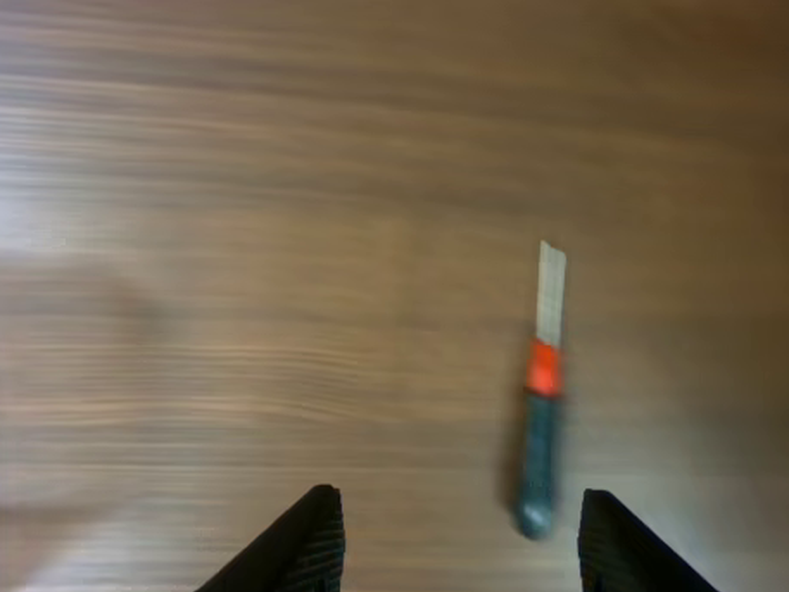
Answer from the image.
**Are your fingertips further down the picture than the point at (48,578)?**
No.

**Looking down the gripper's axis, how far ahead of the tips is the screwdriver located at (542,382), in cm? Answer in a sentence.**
Ignoring sideways offset, the screwdriver located at (542,382) is ahead of the fingertips along the tool axis by 16.5 cm.

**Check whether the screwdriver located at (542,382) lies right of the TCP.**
Yes.

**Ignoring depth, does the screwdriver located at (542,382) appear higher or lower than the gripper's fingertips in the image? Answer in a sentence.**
In the image, the screwdriver located at (542,382) appears higher than the gripper's fingertips.

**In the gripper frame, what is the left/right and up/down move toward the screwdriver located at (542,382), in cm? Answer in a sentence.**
Aligning the claw with the screwdriver located at (542,382) in the gripper's own frame takes 3.8 cm to the right and 7.6 cm down.

